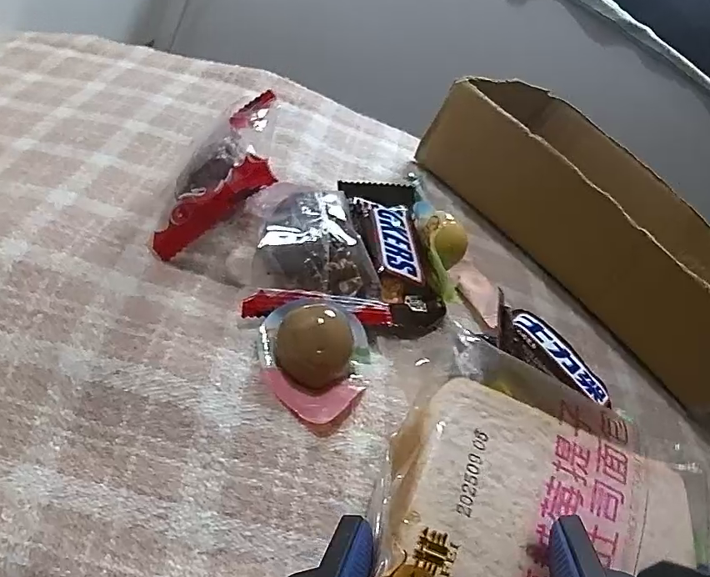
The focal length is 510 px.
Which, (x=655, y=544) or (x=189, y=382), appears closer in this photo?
(x=655, y=544)

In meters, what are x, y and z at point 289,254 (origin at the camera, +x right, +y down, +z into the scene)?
(-0.025, -0.013, 0.192)

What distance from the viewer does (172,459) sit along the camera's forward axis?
13.2 centimetres

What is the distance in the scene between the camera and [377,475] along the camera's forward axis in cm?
15.0

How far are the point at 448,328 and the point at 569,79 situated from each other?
0.672m

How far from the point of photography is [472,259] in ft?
0.896

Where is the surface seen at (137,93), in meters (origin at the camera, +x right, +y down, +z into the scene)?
(-0.136, -0.122, 0.279)

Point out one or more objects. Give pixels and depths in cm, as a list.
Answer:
- smaller Snickers (395, 243): 21.9 cm
- round brown candy (313, 348): 16.6 cm

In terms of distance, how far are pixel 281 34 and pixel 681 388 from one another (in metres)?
0.703

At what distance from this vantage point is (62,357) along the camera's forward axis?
0.465ft

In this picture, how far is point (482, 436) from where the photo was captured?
0.384 ft

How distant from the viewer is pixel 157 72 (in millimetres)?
305

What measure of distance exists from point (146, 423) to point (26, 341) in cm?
5.2

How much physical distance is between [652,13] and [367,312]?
1.607 metres

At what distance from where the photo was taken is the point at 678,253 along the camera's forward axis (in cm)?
36.7

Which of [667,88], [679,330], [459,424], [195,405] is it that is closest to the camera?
[459,424]

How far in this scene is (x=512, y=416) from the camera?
12.3cm
